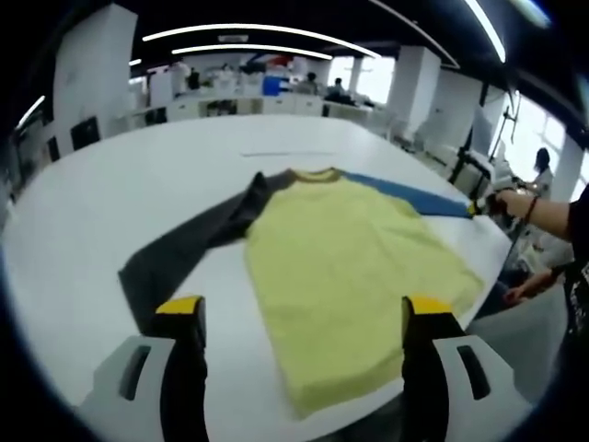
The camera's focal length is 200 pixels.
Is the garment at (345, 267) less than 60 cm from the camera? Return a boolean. true
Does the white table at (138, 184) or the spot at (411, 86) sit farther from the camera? The spot at (411, 86) is more distant.
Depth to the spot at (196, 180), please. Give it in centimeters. Estimated at 36.9 cm.
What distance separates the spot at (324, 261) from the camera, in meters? It's about 0.250 m away.
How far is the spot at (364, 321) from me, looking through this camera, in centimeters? Estimated at 18.7 cm.
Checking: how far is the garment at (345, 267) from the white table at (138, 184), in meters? Roughly 0.466 m.
